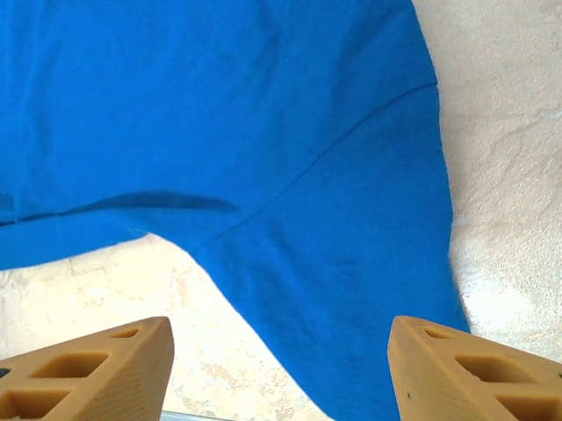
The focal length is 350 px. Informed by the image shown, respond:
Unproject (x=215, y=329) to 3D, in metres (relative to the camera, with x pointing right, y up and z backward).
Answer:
(-0.044, -0.085, -0.242)

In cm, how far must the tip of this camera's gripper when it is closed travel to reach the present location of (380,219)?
9.9

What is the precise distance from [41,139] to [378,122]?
274mm

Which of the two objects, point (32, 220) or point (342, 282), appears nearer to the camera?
point (342, 282)

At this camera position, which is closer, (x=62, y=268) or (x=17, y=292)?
(x=62, y=268)

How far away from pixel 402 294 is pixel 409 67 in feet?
0.359

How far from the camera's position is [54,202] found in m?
0.294

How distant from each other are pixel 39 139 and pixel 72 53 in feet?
0.266

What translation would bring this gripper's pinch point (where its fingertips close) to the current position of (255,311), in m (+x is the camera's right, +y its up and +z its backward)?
(-0.016, -0.031, -0.121)

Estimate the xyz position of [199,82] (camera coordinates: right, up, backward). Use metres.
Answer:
(-0.049, 0.077, -0.211)

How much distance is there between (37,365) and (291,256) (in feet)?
0.470

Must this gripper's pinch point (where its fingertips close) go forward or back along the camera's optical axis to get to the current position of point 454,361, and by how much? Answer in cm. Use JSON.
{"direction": "back", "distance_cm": 2.6}

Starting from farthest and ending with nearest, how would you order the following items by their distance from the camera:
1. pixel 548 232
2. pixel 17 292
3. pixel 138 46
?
pixel 17 292, pixel 138 46, pixel 548 232

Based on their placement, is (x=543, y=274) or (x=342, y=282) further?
(x=342, y=282)

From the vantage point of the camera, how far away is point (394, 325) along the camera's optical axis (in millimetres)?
91

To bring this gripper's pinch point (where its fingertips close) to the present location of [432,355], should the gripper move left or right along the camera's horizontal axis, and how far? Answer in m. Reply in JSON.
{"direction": "right", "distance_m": 0.031}

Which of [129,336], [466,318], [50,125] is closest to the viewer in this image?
[129,336]

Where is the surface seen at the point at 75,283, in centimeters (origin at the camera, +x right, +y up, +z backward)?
(-18.6, -6.9, -31.3)

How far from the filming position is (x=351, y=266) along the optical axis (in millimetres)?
185

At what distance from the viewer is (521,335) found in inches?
6.10

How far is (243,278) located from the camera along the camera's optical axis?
213mm

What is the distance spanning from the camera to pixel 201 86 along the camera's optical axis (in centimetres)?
21.1

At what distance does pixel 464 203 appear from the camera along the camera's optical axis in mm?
157

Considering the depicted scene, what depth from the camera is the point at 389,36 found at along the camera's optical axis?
0.519 feet

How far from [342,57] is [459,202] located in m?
0.089

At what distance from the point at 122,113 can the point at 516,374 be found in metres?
0.258

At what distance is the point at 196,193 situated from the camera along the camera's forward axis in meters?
0.225
